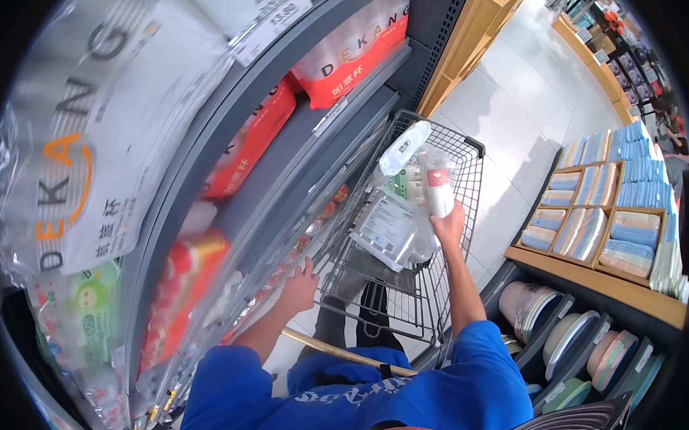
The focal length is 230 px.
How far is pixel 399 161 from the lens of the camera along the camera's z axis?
2.469 feet

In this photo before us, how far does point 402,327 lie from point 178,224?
1.198 m

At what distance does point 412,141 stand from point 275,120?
50.2cm

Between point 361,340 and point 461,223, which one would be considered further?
point 361,340

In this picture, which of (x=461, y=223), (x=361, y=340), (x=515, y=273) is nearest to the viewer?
(x=461, y=223)

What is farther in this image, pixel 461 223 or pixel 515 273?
pixel 515 273

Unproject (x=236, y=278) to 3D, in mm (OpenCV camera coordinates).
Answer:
(-405, 235, 782)

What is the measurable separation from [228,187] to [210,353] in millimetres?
350

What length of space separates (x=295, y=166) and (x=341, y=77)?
8.41 inches

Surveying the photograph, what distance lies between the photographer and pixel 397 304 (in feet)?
3.940

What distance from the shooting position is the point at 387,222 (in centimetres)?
88.3

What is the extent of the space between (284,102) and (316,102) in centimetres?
7.2

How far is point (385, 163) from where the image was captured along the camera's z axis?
2.468 feet

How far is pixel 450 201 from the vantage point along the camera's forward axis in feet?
2.059

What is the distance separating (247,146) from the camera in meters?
0.427

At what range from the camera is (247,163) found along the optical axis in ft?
1.541

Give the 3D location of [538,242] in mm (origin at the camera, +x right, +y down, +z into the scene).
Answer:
(1343, 175, 1181)

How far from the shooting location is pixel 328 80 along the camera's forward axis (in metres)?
0.373

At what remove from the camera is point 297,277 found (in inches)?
24.71

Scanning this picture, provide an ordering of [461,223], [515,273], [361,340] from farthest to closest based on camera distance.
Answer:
[515,273] > [361,340] > [461,223]

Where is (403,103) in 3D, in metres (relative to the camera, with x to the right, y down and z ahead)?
(0.236, -0.444, 0.832)

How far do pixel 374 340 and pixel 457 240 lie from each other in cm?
57.5
